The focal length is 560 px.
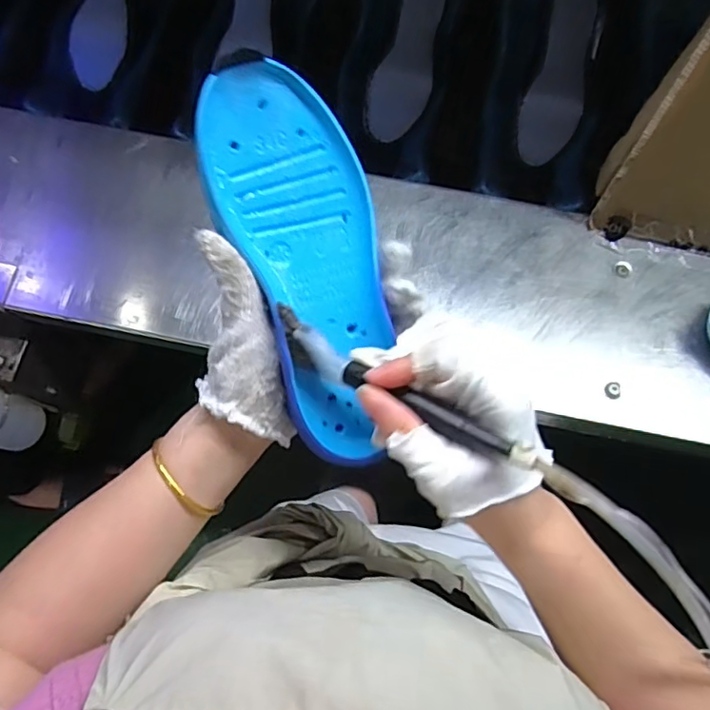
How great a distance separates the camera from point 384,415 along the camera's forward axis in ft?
0.951

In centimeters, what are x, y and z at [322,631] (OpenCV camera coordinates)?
(-1.5, 12.5, 25.5)

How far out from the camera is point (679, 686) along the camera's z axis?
28.7cm

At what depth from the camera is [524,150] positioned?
712 millimetres

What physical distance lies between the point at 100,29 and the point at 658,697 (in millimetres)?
907

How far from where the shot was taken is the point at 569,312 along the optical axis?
600 mm

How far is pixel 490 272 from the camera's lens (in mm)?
609

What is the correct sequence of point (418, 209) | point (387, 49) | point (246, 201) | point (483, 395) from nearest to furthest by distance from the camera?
point (483, 395) < point (246, 201) < point (418, 209) < point (387, 49)

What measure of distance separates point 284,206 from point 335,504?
0.501 metres

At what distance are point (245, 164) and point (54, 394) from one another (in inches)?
21.28

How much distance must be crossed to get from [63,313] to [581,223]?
1.945ft

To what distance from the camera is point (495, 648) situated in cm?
26.8

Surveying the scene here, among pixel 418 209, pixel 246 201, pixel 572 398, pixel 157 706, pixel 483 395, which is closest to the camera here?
pixel 157 706

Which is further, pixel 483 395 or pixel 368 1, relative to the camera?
pixel 368 1

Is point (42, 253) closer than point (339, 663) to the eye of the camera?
No

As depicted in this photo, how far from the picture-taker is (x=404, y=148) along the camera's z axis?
0.716 m

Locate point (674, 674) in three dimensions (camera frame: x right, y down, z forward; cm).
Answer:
(16.5, 16.5, 28.8)

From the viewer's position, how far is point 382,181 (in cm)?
65.2

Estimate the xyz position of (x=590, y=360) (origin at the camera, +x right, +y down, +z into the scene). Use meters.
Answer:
(0.245, 0.005, 0.583)

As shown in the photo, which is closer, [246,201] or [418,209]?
[246,201]

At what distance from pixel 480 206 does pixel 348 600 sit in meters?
0.483

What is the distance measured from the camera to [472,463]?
28.1 centimetres

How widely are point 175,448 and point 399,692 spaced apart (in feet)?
0.646
